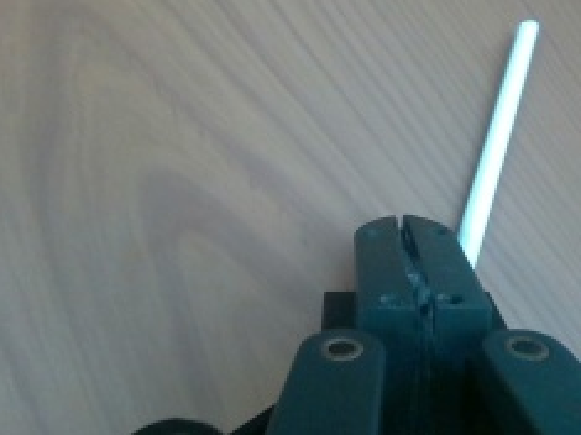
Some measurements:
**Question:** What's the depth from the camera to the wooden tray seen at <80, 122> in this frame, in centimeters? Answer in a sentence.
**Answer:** Measured from the camera, the wooden tray seen at <80, 122> is 12.4 cm away.

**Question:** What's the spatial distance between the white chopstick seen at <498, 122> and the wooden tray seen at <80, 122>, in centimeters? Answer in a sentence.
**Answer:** The segment joining the white chopstick seen at <498, 122> and the wooden tray seen at <80, 122> has a length of 9.3 cm.

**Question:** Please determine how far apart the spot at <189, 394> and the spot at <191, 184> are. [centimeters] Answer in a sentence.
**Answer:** The Euclidean distance from the spot at <189, 394> to the spot at <191, 184> measures 4.4 cm.

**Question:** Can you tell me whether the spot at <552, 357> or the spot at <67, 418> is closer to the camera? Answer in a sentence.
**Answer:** For the spot at <552, 357> versus the spot at <67, 418>, closer to the camera is the spot at <552, 357>.

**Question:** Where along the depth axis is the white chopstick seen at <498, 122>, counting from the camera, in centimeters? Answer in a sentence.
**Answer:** Relative to the camera, the white chopstick seen at <498, 122> sits at a depth of 11.7 cm.

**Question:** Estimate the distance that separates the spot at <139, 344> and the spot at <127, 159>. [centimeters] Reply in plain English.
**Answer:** Straight-line distance, the spot at <139, 344> to the spot at <127, 159>: 4.0 cm.

